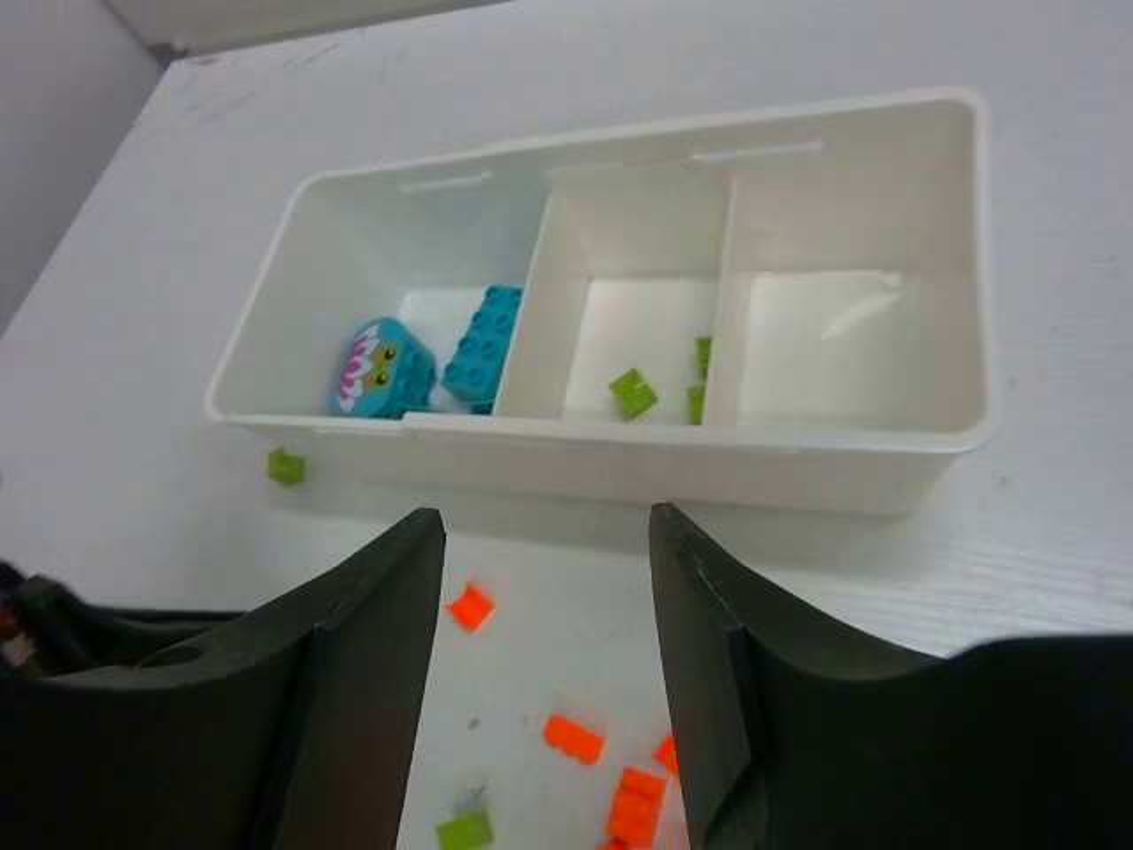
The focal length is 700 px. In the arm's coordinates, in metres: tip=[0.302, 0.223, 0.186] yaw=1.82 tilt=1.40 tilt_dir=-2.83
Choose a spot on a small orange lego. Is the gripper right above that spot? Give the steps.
Small orange lego: pixel (585, 744)
Spot straight below the gripper: (699, 664)
Gap right in the picture ≈ -0.048 m
Gap up in the picture ≈ -0.028 m
Picture right, in the arm's axes = (cos(yaw), sin(yaw)) = (cos(1.82), sin(1.82)) = (-0.247, 0.969)
Picture up, in the arm's axes = (-sin(yaw), cos(yaw)) = (-0.969, -0.247)
Move = gap right · picture right + gap up · picture up = -0.048 · (-0.247, 0.969) + (-0.028) · (-0.969, -0.247) = (0.039, -0.040) m
New position = tip + move = (0.302, 0.223) + (0.039, -0.040) = (0.341, 0.183) m
Distance to move = √(0.039² + (-0.040)²) = 0.056 m
Lined up (within 0.02 m)? 0.056 ≥ 0.02, so no
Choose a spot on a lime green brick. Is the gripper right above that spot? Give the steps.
Lime green brick: pixel (473, 827)
Spot straight below the gripper: (699, 664)
Gap right in the picture ≈ -0.094 m
Gap up in the picture ≈ -0.058 m
Picture right, in the arm's axes = (cos(yaw), sin(yaw)) = (cos(1.82), sin(1.82)) = (-0.247, 0.969)
Picture up, in the arm's axes = (-sin(yaw), cos(yaw)) = (-0.969, -0.247)
Move = gap right · picture right + gap up · picture up = -0.094 · (-0.247, 0.969) + (-0.058) · (-0.969, -0.247) = (0.079, -0.077) m
New position = tip + move = (0.302, 0.223) + (0.079, -0.077) = (0.381, 0.146) m
Distance to move = √(0.079² + (-0.077)²) = 0.110 m
Lined up (within 0.02 m)? 0.110 ≥ 0.02, so no
